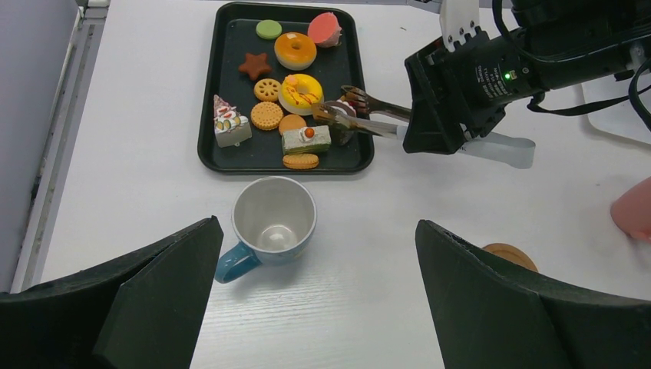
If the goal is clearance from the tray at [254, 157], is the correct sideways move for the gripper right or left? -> right
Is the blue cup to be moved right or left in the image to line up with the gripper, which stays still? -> right
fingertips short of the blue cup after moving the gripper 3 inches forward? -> yes
